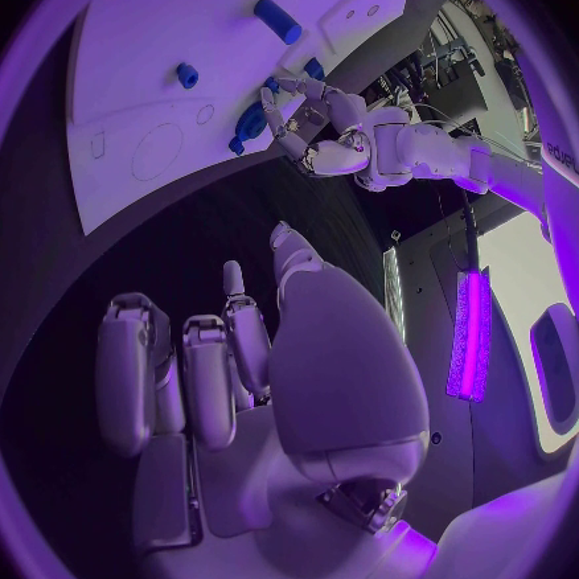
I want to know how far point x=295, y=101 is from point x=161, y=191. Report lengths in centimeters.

28.0

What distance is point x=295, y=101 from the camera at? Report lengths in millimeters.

280

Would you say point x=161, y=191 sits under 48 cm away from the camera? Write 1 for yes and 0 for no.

1

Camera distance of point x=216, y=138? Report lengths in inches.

8.1

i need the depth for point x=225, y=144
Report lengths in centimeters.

23.6

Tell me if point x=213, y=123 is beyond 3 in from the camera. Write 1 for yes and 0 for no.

1

